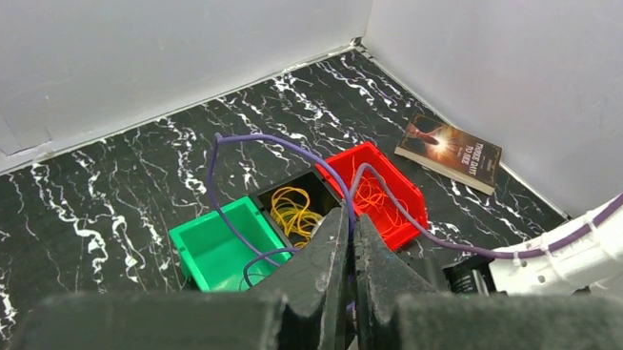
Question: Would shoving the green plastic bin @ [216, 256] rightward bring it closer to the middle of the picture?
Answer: yes

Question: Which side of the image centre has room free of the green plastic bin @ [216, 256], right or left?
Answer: right

